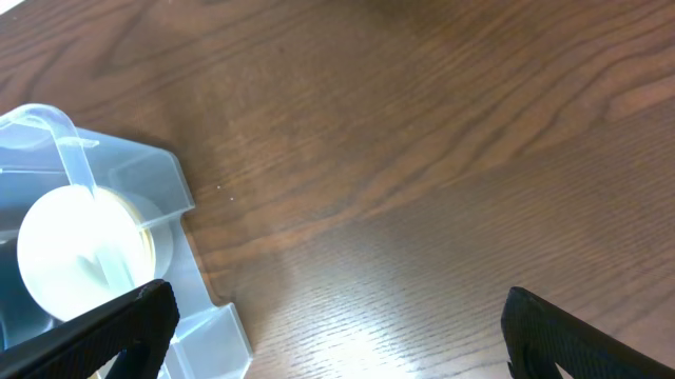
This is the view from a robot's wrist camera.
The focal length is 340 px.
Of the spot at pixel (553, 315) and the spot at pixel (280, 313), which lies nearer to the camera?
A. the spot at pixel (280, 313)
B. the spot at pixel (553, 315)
B.
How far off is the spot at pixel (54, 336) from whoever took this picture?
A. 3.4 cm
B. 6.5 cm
B.
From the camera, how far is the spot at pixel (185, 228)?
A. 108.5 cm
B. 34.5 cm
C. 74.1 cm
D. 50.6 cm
B.
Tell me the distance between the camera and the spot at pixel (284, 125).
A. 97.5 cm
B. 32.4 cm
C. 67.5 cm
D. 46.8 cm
B.
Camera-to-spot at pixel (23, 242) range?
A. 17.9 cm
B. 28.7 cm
B.
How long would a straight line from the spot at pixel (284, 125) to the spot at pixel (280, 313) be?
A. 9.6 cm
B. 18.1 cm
B.
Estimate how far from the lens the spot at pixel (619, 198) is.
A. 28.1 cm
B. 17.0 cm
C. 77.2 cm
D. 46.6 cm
A.
